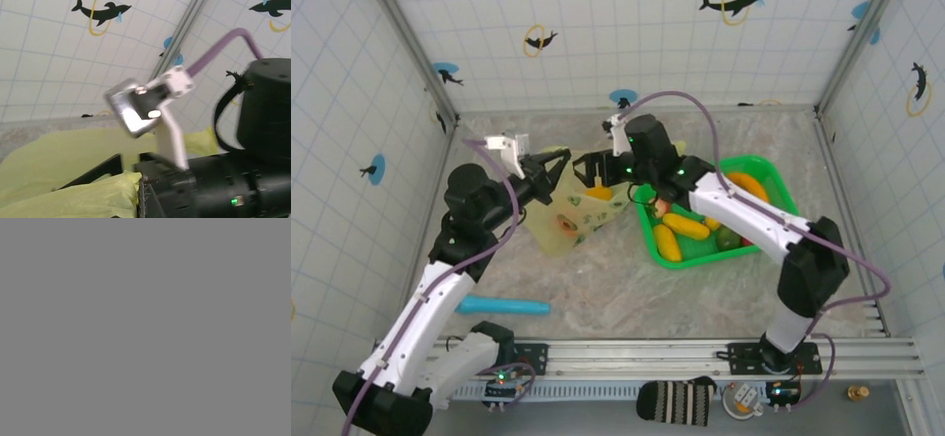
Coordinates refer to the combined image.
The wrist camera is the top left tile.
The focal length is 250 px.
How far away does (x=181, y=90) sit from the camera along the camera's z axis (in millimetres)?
177

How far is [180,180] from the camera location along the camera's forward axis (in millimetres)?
149

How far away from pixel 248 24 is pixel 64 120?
2.077 feet

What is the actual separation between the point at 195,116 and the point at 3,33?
637mm

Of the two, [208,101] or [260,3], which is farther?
[208,101]

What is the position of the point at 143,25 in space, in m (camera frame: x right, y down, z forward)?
(-0.009, -0.258, 0.774)

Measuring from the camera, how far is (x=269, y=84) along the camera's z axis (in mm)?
160

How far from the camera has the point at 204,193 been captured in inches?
6.83

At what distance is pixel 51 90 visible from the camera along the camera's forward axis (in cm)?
69.1

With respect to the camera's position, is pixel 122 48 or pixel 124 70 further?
pixel 124 70

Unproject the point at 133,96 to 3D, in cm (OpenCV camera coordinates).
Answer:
(-0.9, -0.9, 17.4)

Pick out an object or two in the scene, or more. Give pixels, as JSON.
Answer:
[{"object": "bag", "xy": [24, 206]}]

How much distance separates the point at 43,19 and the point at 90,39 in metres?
0.145

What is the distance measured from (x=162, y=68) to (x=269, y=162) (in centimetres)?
78.4

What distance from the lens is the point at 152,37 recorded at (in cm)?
83.5

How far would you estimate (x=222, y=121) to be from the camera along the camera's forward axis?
2.743ft

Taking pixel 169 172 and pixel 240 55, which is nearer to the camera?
pixel 169 172

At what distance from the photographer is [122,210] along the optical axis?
0.231 feet
